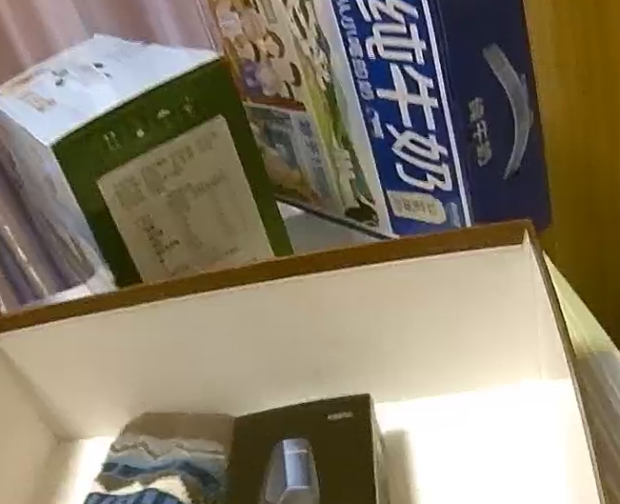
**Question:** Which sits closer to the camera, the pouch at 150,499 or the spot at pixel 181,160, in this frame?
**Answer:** The pouch at 150,499

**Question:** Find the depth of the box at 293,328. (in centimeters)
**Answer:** Approx. 40.1 cm

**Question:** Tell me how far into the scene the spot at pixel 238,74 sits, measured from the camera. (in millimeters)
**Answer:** Approx. 619 mm

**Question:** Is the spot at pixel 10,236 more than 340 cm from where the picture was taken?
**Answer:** Nope

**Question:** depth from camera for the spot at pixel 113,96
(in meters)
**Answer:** Approx. 0.431 m

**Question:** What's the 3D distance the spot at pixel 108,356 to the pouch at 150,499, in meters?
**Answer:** Approx. 0.101 m

